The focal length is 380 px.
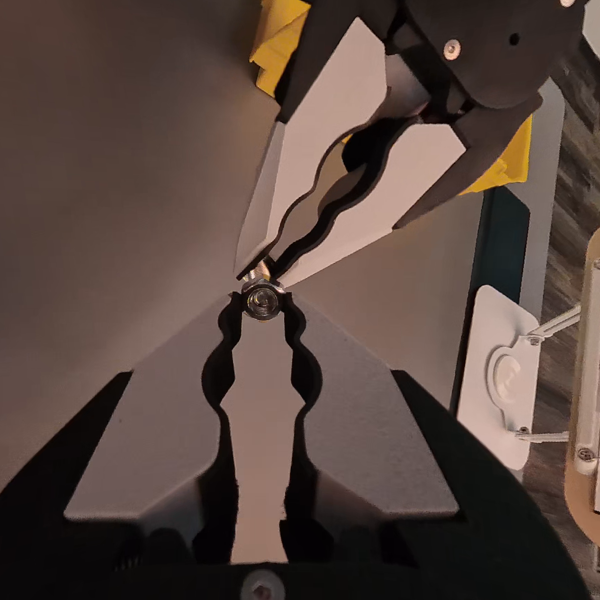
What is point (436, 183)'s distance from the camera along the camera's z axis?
16.7cm

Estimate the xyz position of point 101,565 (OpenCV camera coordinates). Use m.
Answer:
(-0.029, 0.040, 0.051)

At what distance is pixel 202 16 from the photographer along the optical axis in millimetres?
356

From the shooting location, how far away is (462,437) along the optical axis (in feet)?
0.254

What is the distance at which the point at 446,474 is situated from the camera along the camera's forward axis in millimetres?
69

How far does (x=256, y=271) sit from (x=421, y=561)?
0.425 feet

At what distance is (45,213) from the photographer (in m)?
0.258

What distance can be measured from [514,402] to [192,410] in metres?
0.574

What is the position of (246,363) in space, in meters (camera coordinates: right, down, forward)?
(-0.048, 0.059, 0.329)

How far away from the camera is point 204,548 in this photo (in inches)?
11.03

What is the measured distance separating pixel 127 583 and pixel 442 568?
0.147ft

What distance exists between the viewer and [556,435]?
17.44 inches

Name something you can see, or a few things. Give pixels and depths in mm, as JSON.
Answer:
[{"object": "silver hex nut", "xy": [260, 308], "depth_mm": 151}, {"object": "white stand", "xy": [500, 376], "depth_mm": 524}, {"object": "bolt", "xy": [258, 268], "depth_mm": 169}]

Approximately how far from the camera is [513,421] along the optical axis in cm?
53.4

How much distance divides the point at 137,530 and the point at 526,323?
0.642 metres
